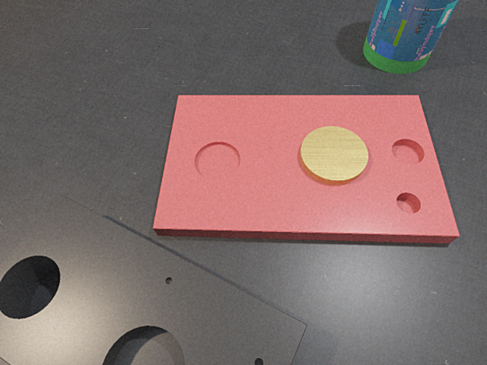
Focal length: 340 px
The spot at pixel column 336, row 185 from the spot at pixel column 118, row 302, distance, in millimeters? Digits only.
172
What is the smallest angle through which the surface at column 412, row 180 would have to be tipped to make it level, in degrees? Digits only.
0
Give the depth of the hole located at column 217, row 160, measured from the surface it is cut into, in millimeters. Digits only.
4
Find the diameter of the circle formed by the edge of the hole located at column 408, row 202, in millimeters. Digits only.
17
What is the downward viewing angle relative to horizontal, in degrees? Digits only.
60
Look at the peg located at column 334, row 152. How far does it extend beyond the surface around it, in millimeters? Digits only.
7
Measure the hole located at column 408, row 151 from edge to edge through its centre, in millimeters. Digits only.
25
